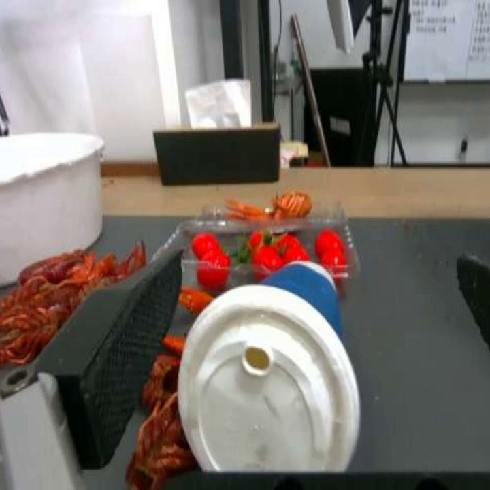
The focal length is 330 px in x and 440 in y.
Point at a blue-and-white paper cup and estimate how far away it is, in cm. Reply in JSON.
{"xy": [269, 382], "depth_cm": 14.6}
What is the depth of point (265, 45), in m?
1.254
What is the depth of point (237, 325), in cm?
14.8
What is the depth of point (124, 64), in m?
0.639
